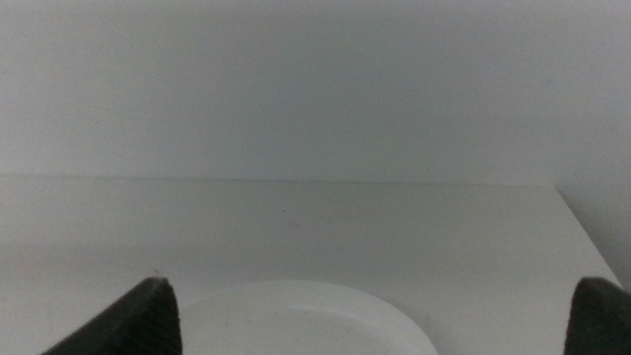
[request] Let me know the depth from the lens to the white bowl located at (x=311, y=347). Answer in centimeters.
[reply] About 42.5 centimeters.
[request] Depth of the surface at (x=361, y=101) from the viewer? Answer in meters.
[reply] About 0.627 meters.
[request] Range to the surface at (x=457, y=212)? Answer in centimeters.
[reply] About 60.8 centimeters.
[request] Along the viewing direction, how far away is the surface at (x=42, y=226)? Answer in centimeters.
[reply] About 58.1 centimeters.
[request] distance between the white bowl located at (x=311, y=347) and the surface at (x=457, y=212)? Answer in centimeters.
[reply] About 24.3 centimeters.
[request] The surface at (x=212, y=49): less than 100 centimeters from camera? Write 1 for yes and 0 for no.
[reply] 1
